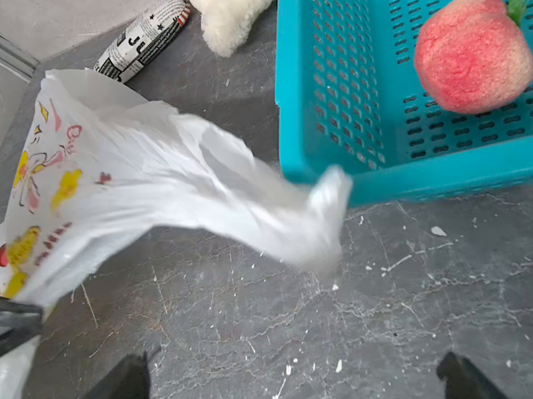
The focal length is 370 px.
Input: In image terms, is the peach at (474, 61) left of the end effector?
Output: No
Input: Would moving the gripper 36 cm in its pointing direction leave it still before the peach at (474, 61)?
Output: No
